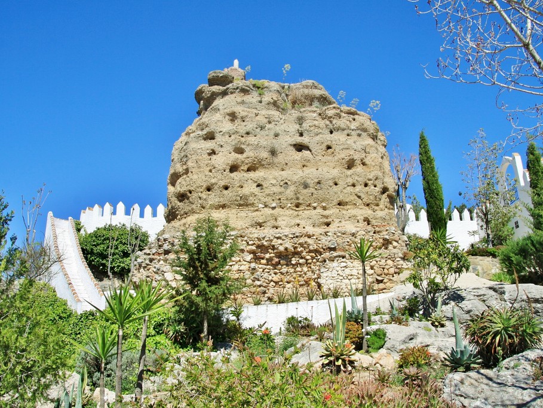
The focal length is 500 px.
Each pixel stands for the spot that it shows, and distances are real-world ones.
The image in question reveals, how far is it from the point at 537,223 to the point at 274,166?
33.1 ft

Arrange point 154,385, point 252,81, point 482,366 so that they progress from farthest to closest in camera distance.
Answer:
point 252,81
point 482,366
point 154,385

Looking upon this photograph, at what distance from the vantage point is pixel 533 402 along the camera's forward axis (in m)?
8.79

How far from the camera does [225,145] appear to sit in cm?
1842

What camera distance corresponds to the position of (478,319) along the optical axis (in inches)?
455

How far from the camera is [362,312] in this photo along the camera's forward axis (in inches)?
558

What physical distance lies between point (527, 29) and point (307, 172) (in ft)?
34.7

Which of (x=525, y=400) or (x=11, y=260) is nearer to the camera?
(x=525, y=400)

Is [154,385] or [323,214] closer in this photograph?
[154,385]

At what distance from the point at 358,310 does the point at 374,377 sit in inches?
165

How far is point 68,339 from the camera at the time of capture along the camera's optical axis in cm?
1216

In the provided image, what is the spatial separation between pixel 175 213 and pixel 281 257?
429 centimetres

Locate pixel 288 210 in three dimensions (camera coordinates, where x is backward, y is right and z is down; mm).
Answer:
(-17787, 615, 221)

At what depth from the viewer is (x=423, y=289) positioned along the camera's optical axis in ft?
48.6

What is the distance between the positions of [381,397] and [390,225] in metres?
10.1

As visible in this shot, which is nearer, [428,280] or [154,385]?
[154,385]

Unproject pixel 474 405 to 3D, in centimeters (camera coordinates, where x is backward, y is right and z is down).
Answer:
(-897, 362, 358)

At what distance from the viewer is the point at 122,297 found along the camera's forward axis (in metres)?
9.23

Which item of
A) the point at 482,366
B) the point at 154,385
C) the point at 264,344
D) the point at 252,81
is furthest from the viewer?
the point at 252,81

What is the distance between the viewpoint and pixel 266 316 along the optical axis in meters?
15.1

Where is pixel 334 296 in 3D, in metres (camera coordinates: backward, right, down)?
(-15.95, 1.99, 2.93)

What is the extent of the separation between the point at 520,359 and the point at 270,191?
10.0 meters

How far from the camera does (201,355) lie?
282 inches
